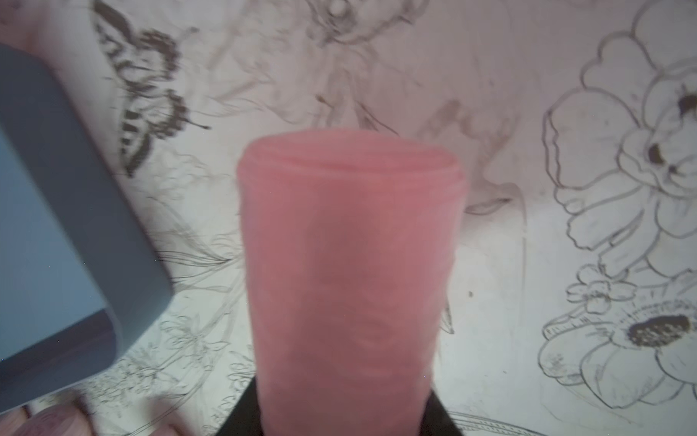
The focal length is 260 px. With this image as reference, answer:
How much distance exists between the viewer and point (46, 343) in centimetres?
19.5

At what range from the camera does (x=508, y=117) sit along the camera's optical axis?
0.114 metres

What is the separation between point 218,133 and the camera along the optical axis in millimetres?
137

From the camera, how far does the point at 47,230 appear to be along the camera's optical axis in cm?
17.2

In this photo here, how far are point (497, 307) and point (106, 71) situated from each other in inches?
9.72

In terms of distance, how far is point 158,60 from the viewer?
0.434 feet

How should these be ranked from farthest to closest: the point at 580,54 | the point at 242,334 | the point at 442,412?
1. the point at 242,334
2. the point at 580,54
3. the point at 442,412

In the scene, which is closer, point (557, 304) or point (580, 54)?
point (580, 54)

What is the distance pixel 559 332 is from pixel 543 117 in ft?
0.321

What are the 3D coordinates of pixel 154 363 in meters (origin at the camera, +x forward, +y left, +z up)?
(0.191, 0.146, -0.102)

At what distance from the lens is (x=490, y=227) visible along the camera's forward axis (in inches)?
5.00

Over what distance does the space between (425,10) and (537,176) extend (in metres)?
0.083

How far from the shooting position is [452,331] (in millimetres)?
144

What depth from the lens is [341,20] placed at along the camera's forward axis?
0.114m

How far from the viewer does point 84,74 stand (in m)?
0.142

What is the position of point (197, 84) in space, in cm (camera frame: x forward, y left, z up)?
(13.2, 8.1, 6.7)

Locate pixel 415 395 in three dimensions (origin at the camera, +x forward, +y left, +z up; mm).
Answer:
(70, -17, -43)

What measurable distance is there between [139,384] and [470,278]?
0.832 feet

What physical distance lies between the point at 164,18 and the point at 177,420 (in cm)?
25.9

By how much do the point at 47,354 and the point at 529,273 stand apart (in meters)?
0.326

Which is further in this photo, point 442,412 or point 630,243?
point 630,243

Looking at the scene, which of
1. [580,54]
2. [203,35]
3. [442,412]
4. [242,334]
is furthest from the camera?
[242,334]

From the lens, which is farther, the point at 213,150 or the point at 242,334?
the point at 242,334
